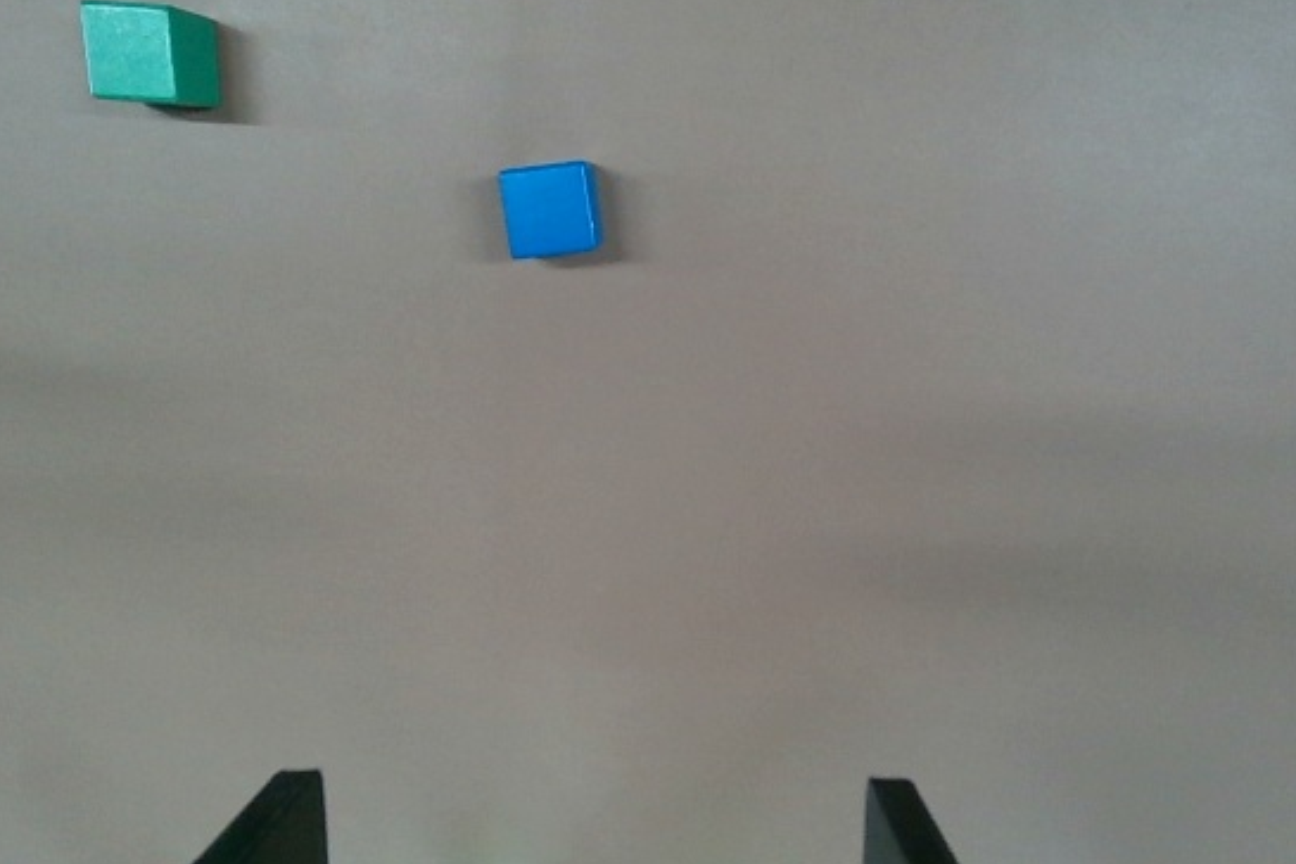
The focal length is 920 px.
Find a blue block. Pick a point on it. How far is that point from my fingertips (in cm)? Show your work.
Where the fingertips would meet: at (605, 799), depth ≈ 16.4 cm
Blue block: at (551, 210), depth ≈ 52.1 cm
Ahead = object depth − fingertip depth = 52.1 − 16.4 = 35.7 cm
Right of the fingertips ≈ -5.4 cm
Down from the fingertips ≈ -20.4 cm
Distance = √(ahead² + right² + down²) = √(35.7² + (-5.4)² + (-20.4)²) = 41.5 cm
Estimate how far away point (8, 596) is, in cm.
65.6
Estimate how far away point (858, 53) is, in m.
0.537
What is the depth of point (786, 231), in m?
0.568
